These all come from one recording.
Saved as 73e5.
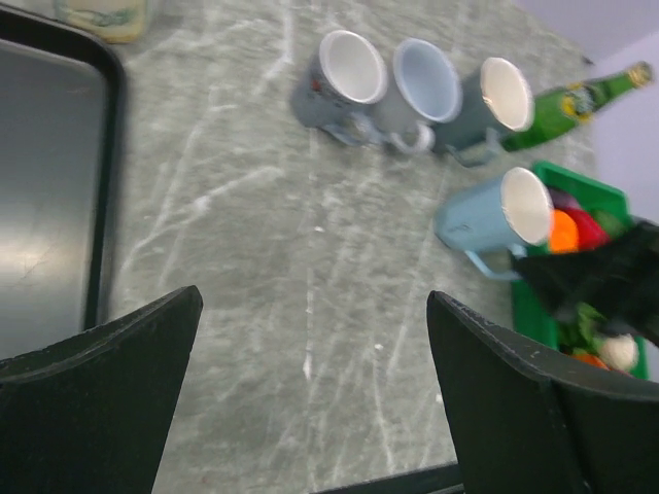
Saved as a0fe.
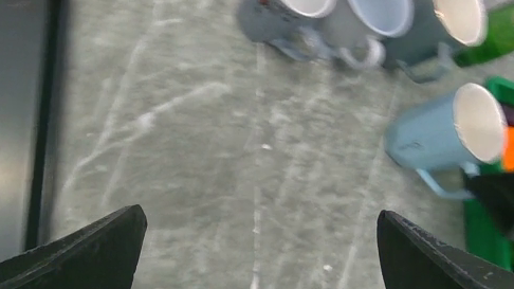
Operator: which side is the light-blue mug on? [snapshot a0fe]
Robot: right
